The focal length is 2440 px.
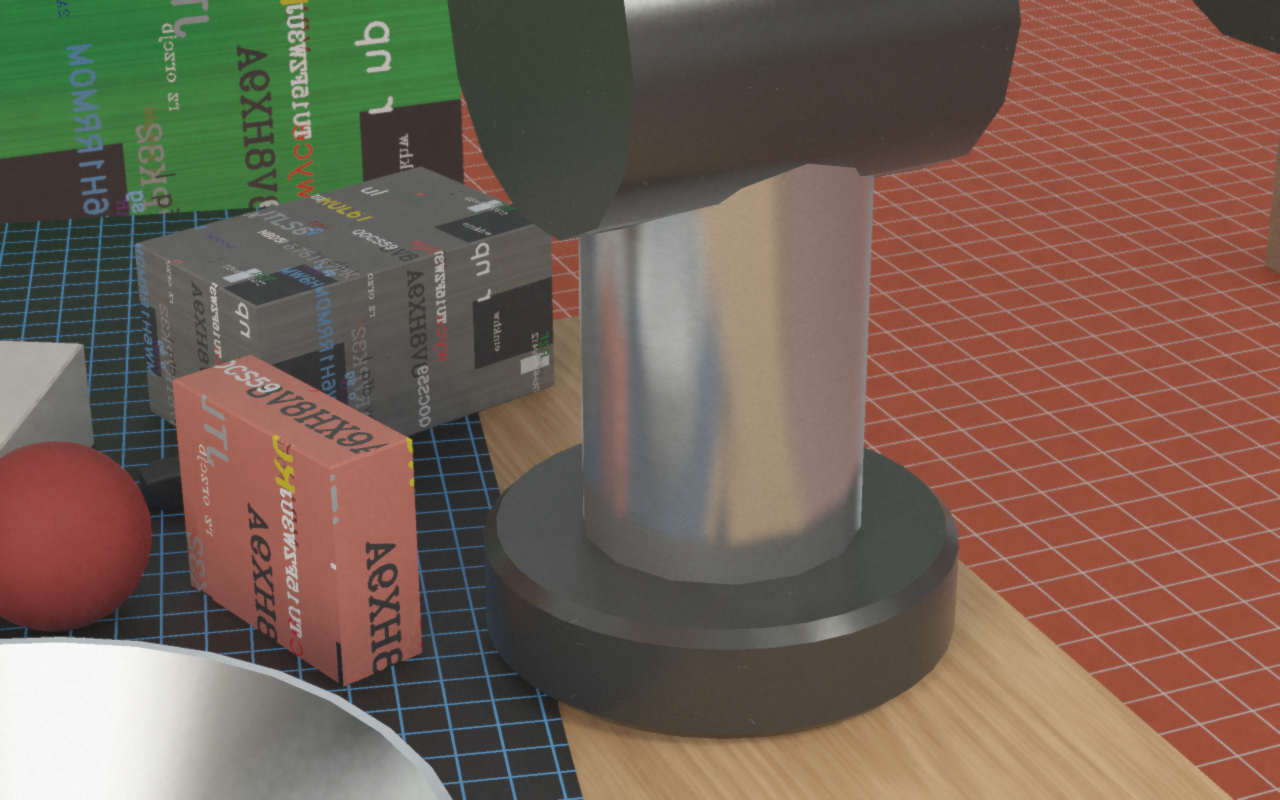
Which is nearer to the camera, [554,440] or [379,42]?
[554,440]

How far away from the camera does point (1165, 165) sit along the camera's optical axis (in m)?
2.962

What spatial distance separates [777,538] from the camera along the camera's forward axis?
684 mm

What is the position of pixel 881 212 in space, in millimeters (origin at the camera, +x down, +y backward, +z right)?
(-217, -2817, 279)

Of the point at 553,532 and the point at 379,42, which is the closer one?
the point at 553,532

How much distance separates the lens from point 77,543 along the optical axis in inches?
27.70

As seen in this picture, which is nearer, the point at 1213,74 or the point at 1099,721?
the point at 1099,721

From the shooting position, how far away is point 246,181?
1181mm

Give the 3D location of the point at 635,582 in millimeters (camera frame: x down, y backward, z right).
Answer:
(52, -688, -1)

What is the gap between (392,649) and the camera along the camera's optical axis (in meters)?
0.712

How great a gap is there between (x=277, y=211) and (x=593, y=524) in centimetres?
23.1

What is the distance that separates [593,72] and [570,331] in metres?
0.341

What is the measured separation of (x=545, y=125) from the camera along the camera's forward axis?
25.15 inches

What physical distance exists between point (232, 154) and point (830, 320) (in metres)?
0.572

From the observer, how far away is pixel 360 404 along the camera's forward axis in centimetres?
83.7

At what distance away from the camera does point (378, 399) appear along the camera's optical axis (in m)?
0.842

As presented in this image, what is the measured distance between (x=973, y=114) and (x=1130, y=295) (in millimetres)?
1976
